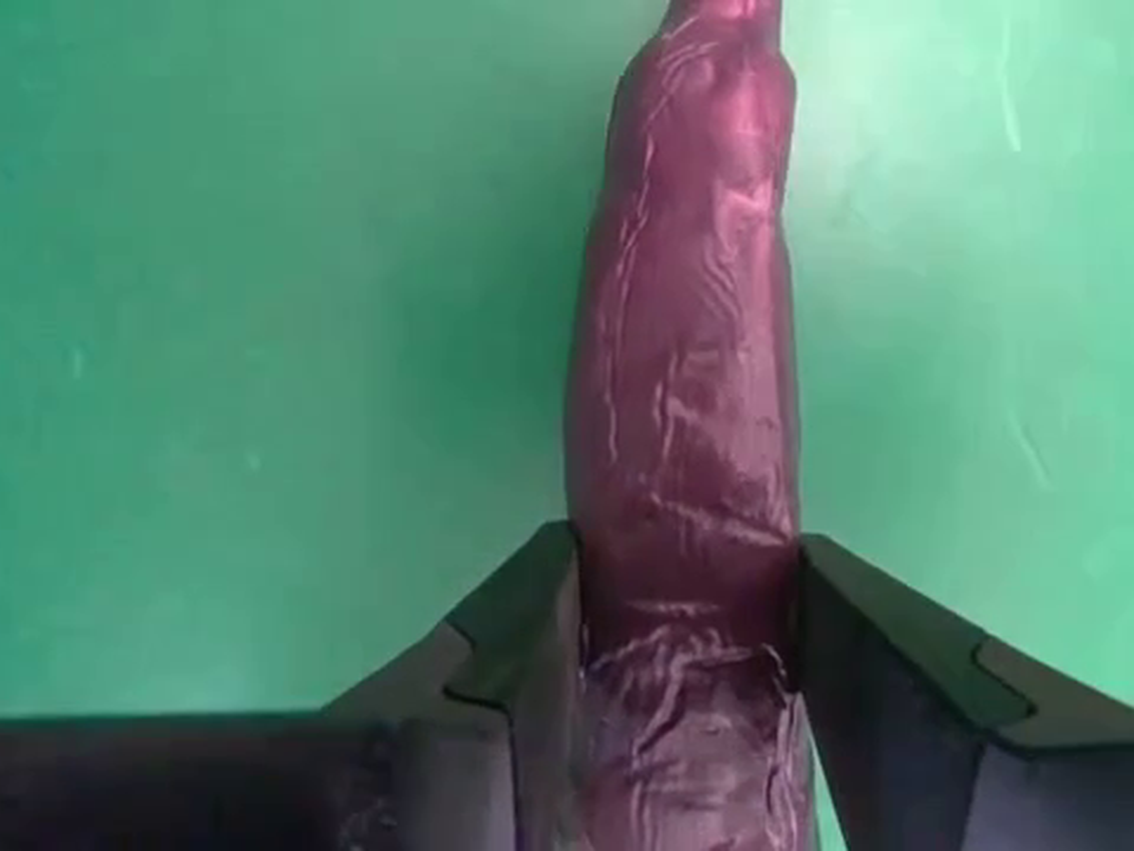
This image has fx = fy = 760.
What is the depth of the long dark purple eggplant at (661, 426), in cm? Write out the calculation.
True size ≈ 2.9 cm
Endpoints: (565, 428), (794, 424)
Size in pixels = sqrt((794 - 565)^2 + (428 - 424)^2) = 229 px
Distance = focal length * true size / size in pixels = 760 * 2.9 / 229 = 9.6 cm
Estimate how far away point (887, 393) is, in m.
0.134
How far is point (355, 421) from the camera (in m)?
0.140
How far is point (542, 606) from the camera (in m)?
0.078
